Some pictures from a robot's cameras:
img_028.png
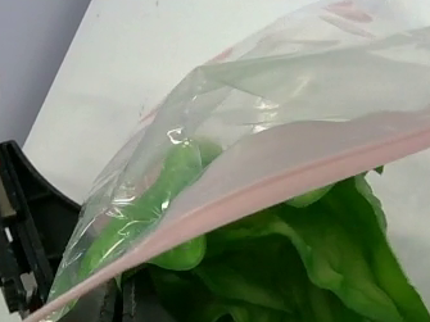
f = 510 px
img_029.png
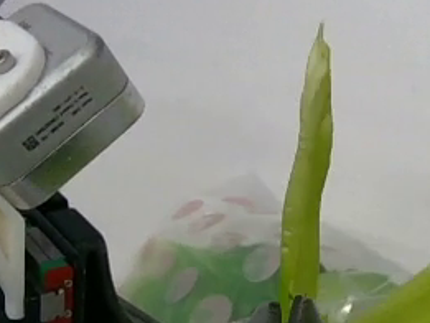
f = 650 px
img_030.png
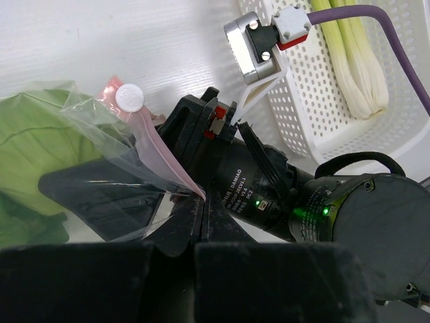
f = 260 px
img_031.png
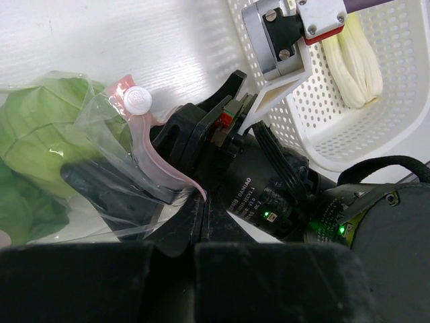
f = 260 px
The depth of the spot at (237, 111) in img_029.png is 0.58m.
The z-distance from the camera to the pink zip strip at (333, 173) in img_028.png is 0.12m.
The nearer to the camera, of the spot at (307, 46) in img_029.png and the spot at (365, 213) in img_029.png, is the spot at (365, 213) in img_029.png.
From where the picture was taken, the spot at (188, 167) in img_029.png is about 0.56m away.
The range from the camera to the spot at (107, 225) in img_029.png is 0.56m.
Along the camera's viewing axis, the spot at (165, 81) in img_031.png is 0.30m out.
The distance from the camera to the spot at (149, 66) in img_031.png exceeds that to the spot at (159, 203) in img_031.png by 0.13m.
